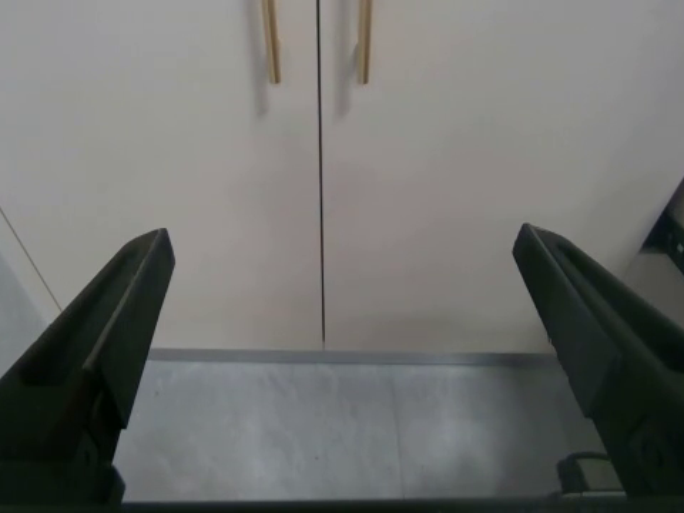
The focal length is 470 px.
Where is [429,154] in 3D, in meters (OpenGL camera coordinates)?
(0.089, 0.105, -0.487)

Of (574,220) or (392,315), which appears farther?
(392,315)

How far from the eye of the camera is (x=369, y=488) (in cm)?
67.1

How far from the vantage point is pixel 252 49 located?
0.406 metres

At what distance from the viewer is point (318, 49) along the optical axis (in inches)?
16.14

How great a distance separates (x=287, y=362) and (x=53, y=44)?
0.581 meters

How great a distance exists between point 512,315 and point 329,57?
44.0cm

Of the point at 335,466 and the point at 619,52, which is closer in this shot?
the point at 619,52

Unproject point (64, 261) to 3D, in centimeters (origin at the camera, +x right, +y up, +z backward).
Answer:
(-35.0, -0.6, -56.5)

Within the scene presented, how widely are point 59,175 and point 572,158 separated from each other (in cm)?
54.3

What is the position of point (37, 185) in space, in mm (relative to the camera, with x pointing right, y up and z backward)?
(-334, 78, -489)

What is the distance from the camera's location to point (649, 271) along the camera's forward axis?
2.000ft

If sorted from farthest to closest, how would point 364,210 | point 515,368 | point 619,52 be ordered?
point 515,368
point 364,210
point 619,52

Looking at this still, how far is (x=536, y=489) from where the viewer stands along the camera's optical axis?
0.686 meters

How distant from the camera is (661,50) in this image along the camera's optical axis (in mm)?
427

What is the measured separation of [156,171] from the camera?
0.485 meters

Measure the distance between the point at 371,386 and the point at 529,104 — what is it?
1.669ft

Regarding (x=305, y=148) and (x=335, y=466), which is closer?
(x=305, y=148)

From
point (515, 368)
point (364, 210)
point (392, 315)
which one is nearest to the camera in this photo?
point (364, 210)

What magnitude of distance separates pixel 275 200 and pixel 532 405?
21.76 inches

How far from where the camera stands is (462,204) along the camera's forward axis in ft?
1.750

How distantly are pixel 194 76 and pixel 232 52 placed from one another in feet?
0.143

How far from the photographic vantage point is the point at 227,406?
0.748 m
